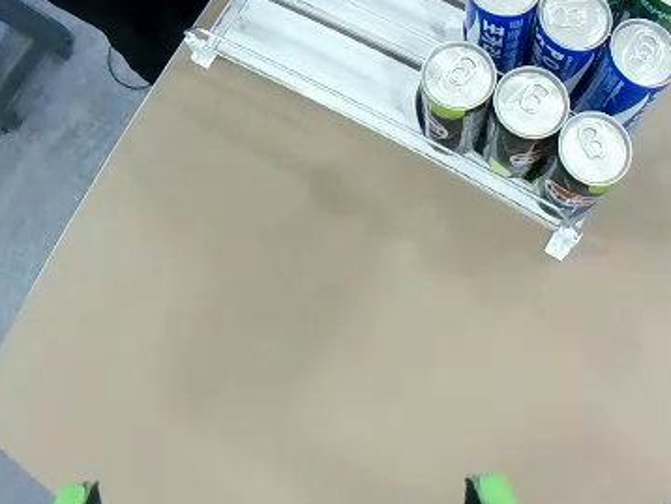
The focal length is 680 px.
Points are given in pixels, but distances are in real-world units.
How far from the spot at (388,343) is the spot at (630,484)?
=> roughly 24.0 cm
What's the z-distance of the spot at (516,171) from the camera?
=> roughly 51.4 cm
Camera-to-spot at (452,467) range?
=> roughly 52.7 cm
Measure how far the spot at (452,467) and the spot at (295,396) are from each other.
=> roughly 14.4 cm
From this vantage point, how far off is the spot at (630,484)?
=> roughly 50.5 cm
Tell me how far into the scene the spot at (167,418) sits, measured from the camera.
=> roughly 56.2 cm
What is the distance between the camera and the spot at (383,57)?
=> roughly 57.8 cm
